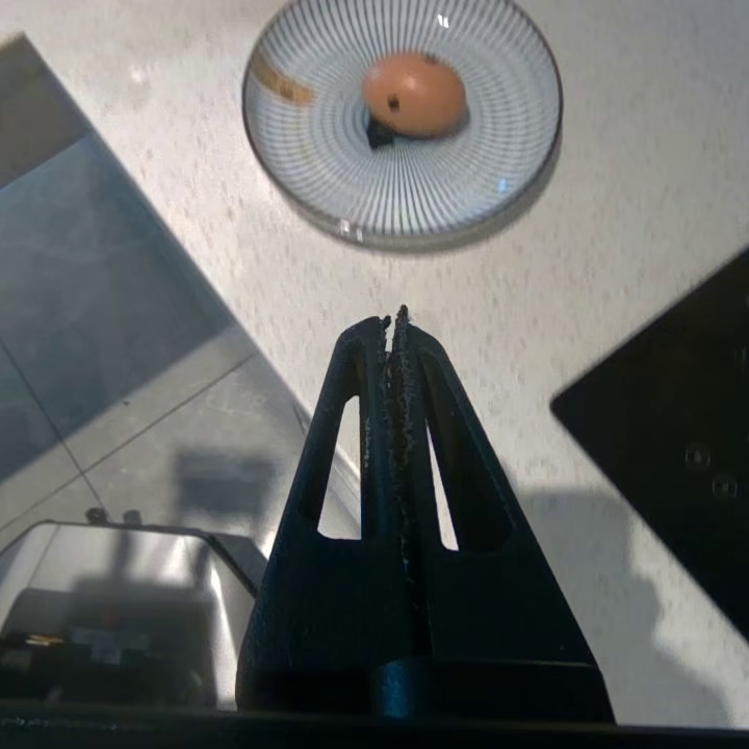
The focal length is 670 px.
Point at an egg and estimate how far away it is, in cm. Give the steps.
Location: (413, 84)
Edges: (363, 94), (465, 94)
Size in the image = 465 - 363 = 102 px
Real size ~ 5.5 cm
Depth = focal length * real size / size in the image = 670 * 5.5 / 102 = 36.1 cm
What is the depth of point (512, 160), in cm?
37.5
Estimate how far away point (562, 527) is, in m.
0.34
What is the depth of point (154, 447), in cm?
121.0
